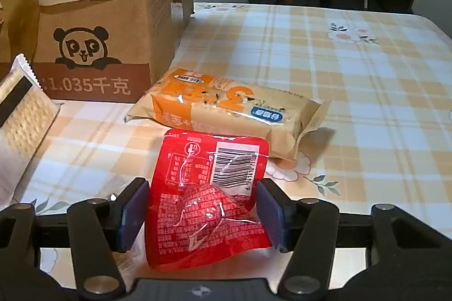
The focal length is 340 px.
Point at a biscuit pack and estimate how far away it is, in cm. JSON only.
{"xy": [228, 111], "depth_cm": 20.5}
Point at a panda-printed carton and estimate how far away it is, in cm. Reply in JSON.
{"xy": [95, 56], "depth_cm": 24.7}
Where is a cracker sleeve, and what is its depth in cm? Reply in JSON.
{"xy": [8, 130], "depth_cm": 19.4}
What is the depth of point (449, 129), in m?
0.215
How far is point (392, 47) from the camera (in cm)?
34.0
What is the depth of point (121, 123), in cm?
24.5
